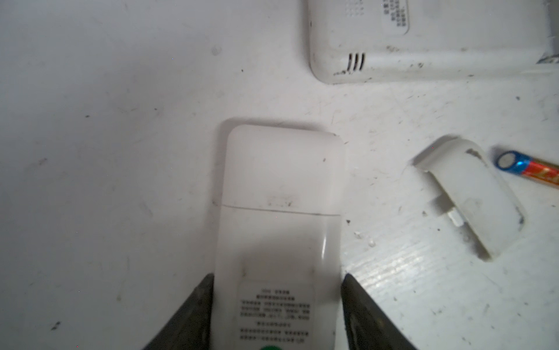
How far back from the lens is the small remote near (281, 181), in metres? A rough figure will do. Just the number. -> 0.08
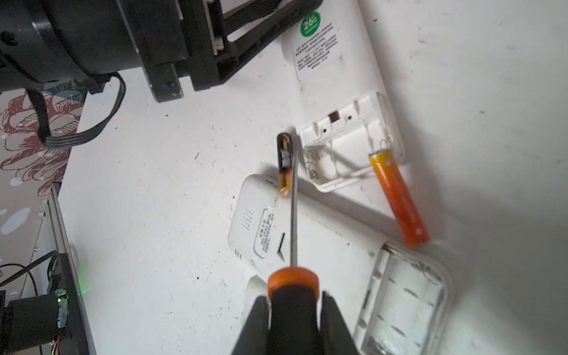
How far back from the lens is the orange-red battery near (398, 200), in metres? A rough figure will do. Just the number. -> 0.12
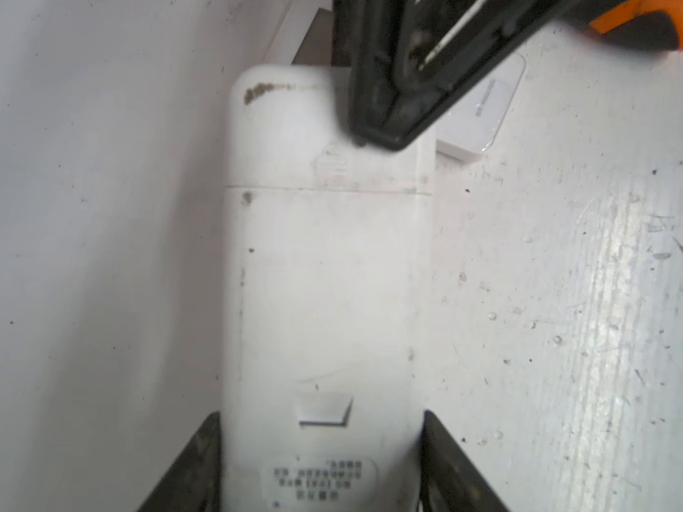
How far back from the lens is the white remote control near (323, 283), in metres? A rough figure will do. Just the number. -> 0.08
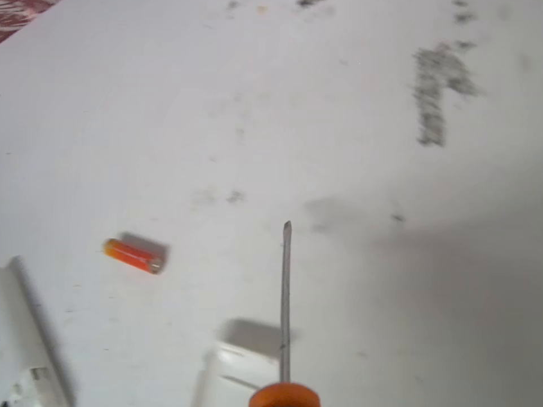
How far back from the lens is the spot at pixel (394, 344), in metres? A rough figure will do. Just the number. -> 0.14
